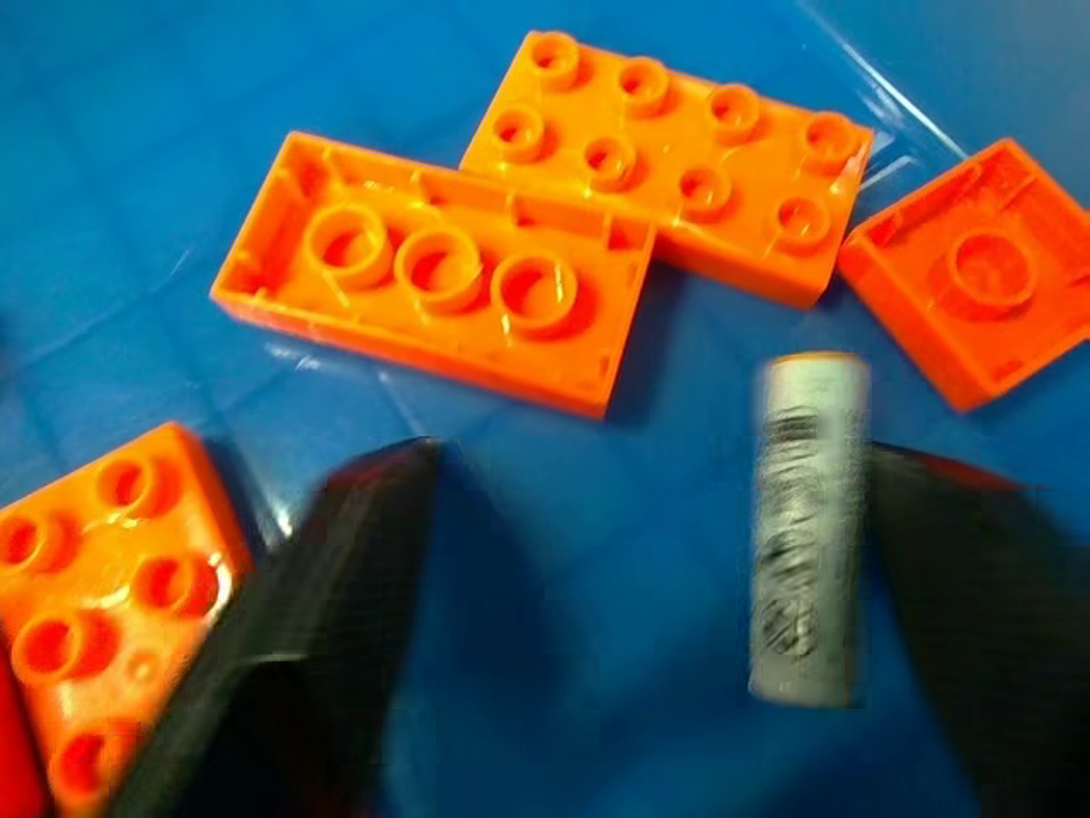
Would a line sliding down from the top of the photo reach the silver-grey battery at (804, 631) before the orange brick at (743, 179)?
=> no
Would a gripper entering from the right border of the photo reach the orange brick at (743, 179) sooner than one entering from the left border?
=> yes
